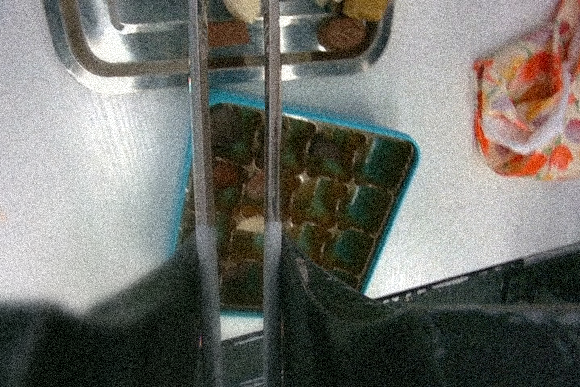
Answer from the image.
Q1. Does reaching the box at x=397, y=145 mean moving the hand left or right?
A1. right

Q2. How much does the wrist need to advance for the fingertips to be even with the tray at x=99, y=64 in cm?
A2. 15.9

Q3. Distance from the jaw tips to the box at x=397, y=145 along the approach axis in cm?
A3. 12.9

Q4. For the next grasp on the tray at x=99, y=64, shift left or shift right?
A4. left

